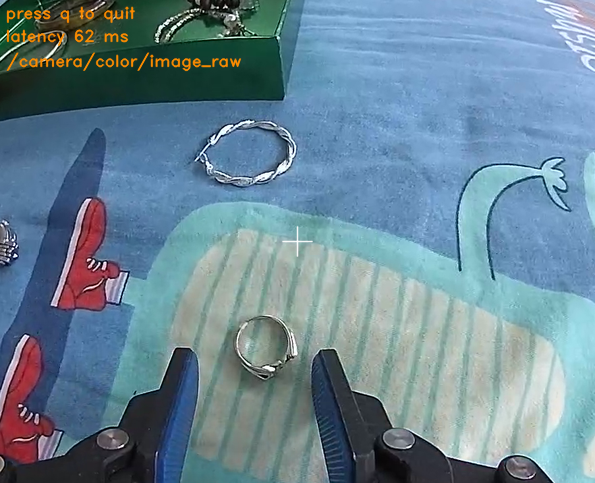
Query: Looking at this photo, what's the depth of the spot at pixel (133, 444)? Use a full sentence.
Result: Along the camera's viewing axis, the spot at pixel (133, 444) is 6.6 cm out.
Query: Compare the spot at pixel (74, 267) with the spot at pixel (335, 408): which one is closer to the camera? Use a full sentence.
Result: Of the spot at pixel (74, 267) and the spot at pixel (335, 408), nearest the camera position is the spot at pixel (335, 408).
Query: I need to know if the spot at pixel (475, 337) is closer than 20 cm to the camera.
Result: yes
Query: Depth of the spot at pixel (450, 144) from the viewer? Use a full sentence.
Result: From the look of it, the spot at pixel (450, 144) is 17.1 cm from the camera.
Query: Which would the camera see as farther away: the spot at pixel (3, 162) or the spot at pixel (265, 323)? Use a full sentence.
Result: Of the pair the spot at pixel (3, 162) and the spot at pixel (265, 323), the one farther out is the spot at pixel (3, 162).
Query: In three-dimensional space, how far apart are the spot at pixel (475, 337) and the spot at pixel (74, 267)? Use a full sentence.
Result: The real-world distance between the spot at pixel (475, 337) and the spot at pixel (74, 267) is approximately 14.8 cm.
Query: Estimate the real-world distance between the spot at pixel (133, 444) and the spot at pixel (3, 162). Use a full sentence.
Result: The vector from the spot at pixel (133, 444) to the spot at pixel (3, 162) has a length of 19.5 cm.
